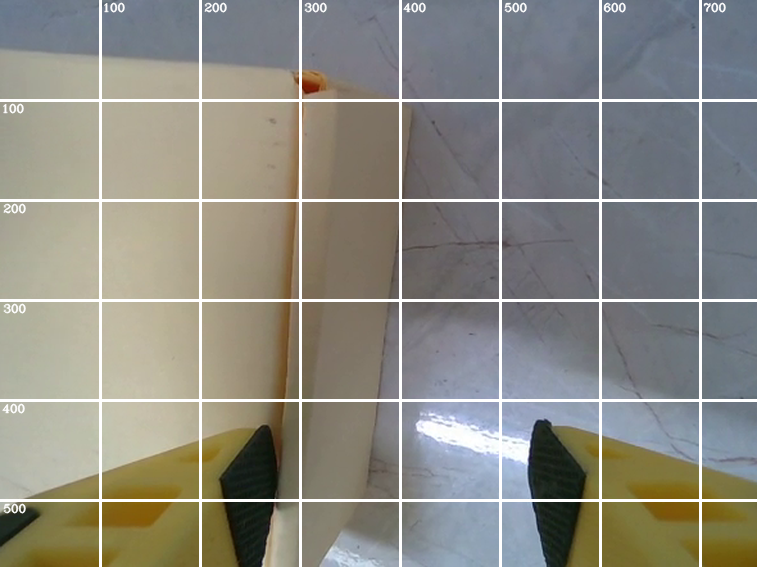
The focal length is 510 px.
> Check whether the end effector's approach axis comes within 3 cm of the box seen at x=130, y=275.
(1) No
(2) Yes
1
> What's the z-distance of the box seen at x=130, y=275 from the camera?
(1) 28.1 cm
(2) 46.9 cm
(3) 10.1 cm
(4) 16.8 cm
3
